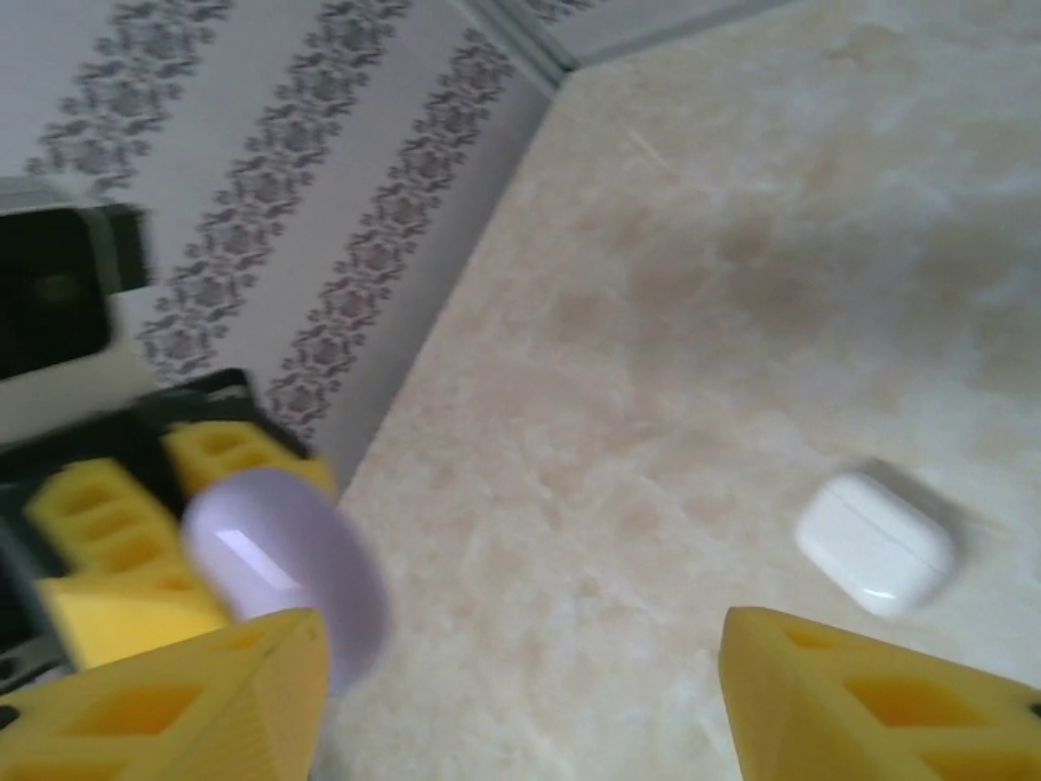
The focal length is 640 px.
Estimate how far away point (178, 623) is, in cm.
12.4
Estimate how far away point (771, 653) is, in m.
0.076
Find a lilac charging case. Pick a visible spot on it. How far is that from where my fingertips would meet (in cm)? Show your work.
Where the fingertips would meet: pixel (525, 639), depth ~ 9.3 cm
Lilac charging case: pixel (265, 537), depth ~ 11.5 cm
Ahead = object depth - fingertip depth = 11.5 - 9.3 = 2.2 cm
Right of the fingertips ~ -4.7 cm
Down from the fingertips ~ -1.0 cm
Total distance = sqrt(ahead**2 + right**2 + down**2) = sqrt(2.2**2 + (-4.7)**2 + (-1.0)**2) = 5.3 cm
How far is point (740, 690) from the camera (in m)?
0.087
